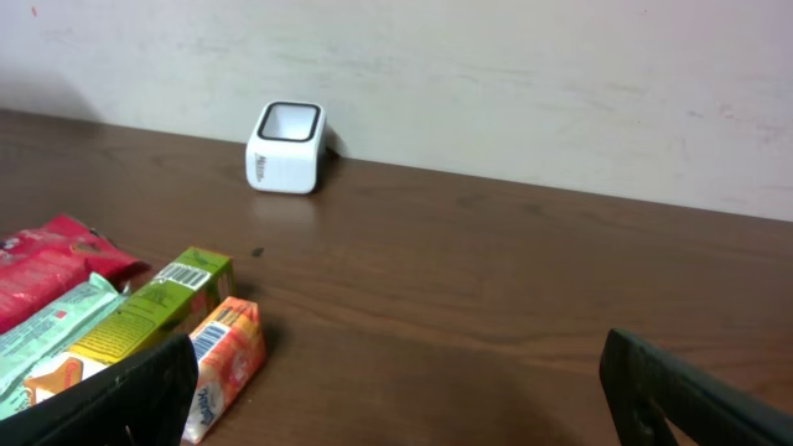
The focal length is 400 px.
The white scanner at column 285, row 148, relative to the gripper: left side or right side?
Left
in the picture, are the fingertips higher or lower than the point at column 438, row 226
Lower
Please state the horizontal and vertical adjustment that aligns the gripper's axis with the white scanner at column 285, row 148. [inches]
Left: 5.2 inches, down: 2.0 inches
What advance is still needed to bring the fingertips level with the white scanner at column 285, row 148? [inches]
About 16.0 inches
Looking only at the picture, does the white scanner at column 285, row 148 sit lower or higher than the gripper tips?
Higher
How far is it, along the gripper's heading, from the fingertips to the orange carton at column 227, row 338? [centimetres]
About 11.6 centimetres
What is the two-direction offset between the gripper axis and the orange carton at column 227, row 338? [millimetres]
Left: 100 millimetres, down: 92 millimetres
